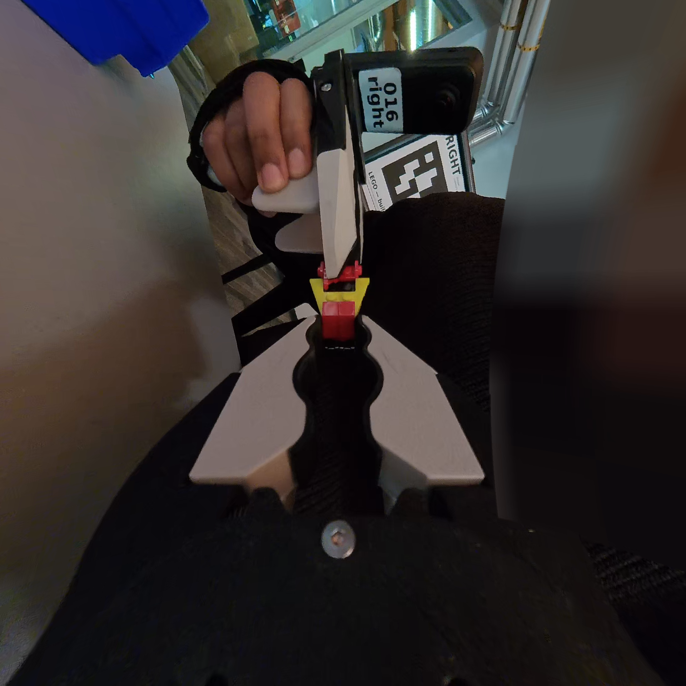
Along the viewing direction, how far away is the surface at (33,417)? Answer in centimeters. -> 11.0
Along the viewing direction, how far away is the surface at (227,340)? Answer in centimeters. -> 25.9
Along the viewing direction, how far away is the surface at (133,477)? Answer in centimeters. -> 6.4
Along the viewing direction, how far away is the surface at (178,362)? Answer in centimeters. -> 19.2
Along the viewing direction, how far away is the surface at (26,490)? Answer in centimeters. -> 10.1
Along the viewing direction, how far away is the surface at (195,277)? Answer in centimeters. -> 25.1
